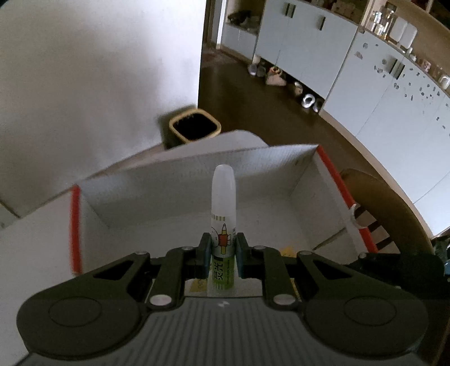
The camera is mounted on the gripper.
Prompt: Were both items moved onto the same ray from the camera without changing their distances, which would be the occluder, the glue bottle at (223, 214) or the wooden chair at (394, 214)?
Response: The glue bottle.

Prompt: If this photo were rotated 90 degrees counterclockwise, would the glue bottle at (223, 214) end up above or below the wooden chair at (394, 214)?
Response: Below.

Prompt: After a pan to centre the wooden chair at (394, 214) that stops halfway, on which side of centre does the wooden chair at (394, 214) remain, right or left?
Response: Right.

